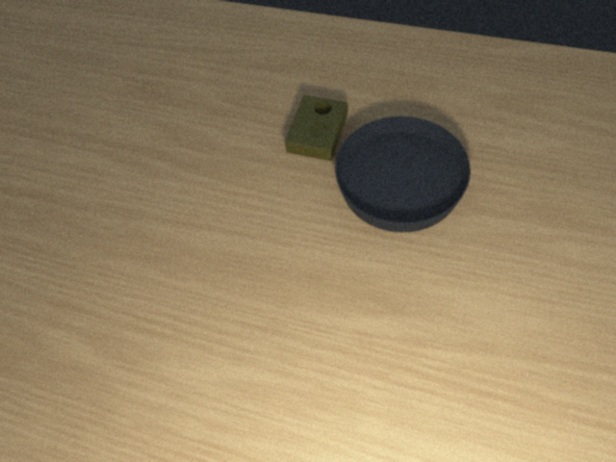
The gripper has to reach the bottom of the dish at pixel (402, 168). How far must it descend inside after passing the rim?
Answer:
0.02 meters
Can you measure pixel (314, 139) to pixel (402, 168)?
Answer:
0.11 meters
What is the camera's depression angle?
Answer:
59°
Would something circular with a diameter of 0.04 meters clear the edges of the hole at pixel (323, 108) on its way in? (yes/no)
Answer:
no
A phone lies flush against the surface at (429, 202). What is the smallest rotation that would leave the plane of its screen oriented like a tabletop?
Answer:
0°
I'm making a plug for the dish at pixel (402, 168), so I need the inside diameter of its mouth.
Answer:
0.14 meters
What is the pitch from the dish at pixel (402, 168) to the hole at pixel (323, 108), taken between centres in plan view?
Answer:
0.13 meters
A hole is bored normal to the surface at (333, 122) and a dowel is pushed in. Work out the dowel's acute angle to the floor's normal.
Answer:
1°
